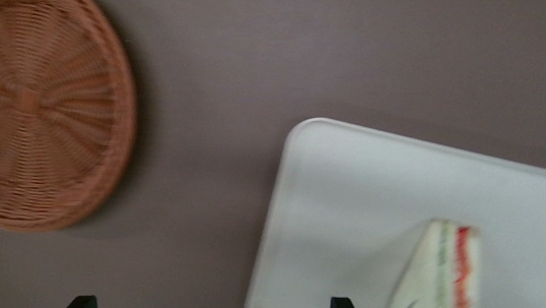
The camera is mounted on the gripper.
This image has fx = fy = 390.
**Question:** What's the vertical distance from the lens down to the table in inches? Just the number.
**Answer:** 17.0

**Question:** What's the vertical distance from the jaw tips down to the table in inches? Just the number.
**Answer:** 11.3

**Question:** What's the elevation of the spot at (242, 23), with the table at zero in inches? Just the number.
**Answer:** 0.0

